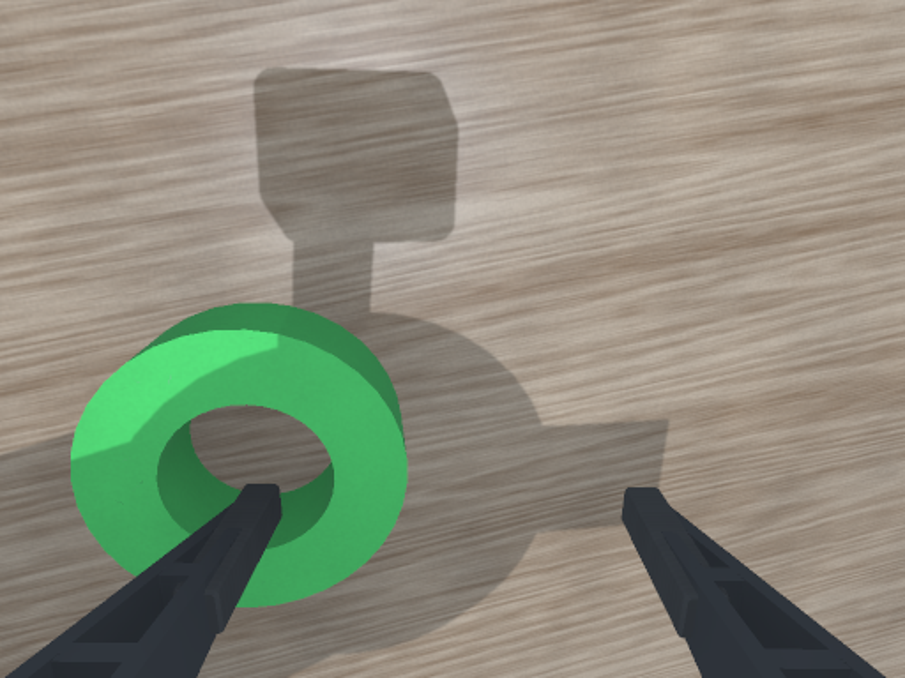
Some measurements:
fingertip plane to the spot at pixel x=584, y=475 ... 2.4 centimeters
vertical aim offset for the roll of tape located at x=253, y=368, gripper frame ... up by 3.2 centimeters
planar end effector move to the spot at pixel x=904, y=641 ... right by 15.2 centimeters, down by 8.4 centimeters
